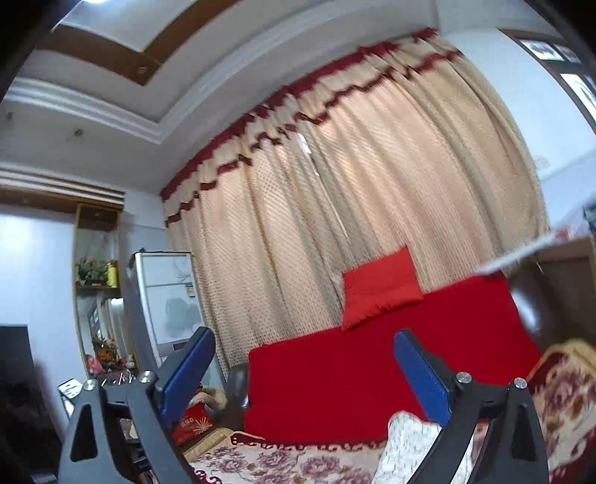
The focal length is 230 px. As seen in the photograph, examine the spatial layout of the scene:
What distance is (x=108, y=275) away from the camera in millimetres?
1334

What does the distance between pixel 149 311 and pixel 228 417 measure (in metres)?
0.854

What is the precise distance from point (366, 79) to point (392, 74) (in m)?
0.199

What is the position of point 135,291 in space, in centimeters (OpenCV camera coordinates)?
(-122.1, 22.2, 133.6)

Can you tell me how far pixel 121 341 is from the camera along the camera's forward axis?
1287 millimetres

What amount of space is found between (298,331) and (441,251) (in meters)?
0.928

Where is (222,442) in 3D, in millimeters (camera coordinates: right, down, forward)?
(-400, 915, 831)

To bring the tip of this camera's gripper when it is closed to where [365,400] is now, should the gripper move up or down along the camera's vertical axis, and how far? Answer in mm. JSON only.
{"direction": "down", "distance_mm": 514}

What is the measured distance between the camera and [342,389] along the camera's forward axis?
2.762 ft

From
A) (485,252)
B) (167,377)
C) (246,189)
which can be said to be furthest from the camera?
(246,189)

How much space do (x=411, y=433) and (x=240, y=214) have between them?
155.7 cm

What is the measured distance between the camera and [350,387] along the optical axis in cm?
82.8

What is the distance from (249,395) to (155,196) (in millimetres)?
2234

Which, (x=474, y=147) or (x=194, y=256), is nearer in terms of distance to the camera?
(x=474, y=147)

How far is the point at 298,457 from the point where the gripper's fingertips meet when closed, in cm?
83.6

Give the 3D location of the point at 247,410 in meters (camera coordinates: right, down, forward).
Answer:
(-0.296, 0.817, 1.030)

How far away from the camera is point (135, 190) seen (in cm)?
190.5

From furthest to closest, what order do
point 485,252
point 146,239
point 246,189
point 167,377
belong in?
point 146,239
point 246,189
point 485,252
point 167,377

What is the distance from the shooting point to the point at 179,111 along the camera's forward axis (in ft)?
4.823

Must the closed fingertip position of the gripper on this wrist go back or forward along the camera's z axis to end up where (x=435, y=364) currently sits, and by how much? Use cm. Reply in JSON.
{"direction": "back", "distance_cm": 5.3}

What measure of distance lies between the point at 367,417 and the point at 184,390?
87.9 cm

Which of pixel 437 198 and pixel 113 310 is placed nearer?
pixel 437 198

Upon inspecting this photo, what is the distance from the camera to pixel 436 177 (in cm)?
100.6

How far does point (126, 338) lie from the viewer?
1.318 metres

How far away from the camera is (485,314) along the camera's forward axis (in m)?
0.637

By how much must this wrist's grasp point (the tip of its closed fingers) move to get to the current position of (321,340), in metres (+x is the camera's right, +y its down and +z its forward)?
(0.094, 0.343, 0.921)
